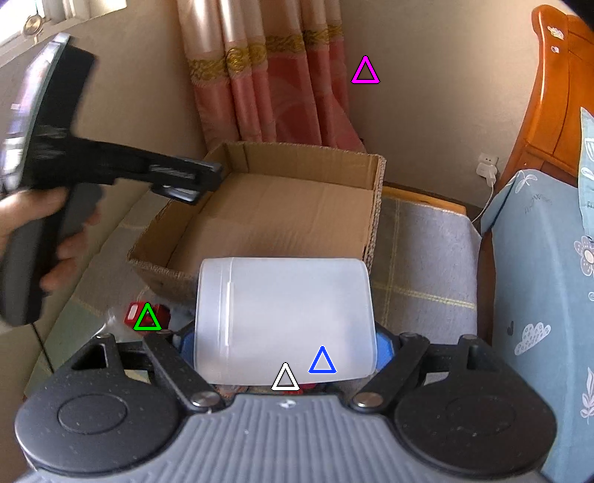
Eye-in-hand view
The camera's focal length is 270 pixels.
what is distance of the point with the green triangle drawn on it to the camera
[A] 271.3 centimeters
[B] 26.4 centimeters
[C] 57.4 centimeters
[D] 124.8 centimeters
[B]

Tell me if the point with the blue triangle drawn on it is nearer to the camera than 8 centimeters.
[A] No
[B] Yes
[A]

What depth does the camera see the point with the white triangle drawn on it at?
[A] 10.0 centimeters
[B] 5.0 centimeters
[A]

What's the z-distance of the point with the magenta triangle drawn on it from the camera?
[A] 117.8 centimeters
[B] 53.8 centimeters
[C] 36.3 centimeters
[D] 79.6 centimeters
[D]

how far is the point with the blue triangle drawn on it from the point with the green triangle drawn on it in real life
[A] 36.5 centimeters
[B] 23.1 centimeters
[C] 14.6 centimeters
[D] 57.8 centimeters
[B]

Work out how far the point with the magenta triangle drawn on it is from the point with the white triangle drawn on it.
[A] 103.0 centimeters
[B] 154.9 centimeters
[A]

